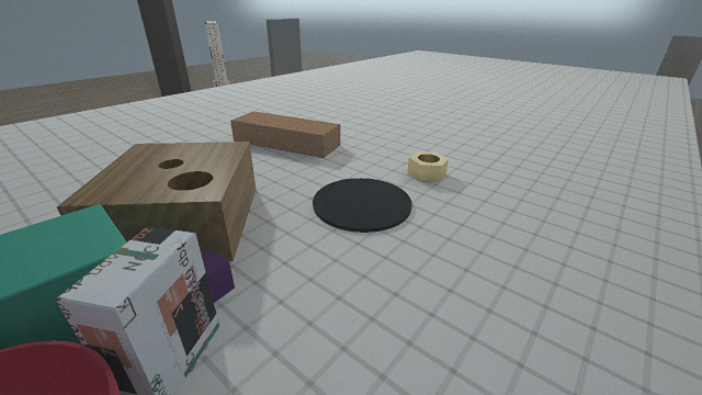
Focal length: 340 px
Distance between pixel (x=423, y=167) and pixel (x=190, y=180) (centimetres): 23.0
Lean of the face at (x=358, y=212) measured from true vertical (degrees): 90
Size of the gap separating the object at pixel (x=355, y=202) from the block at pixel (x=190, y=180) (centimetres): 6.0
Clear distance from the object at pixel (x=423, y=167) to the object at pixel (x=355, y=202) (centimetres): 3.2
